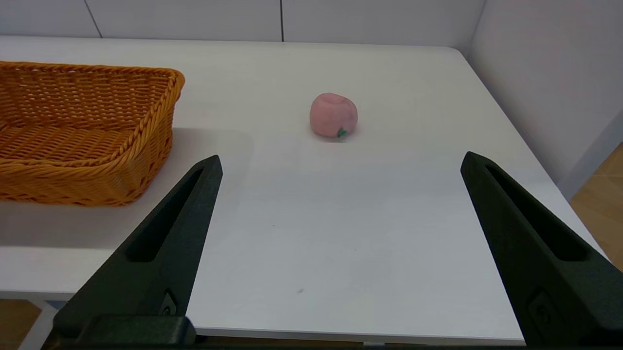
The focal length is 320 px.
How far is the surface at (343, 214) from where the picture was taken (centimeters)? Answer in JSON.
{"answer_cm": 31.2}
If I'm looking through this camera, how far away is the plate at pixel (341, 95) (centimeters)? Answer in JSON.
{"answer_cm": null}
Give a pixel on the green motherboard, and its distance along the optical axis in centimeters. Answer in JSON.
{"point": null, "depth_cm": null}
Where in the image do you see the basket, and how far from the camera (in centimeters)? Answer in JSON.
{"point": [83, 131], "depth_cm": 40.7}
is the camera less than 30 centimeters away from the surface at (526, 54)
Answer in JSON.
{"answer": false}
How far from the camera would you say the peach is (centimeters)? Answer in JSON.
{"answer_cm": 38.7}
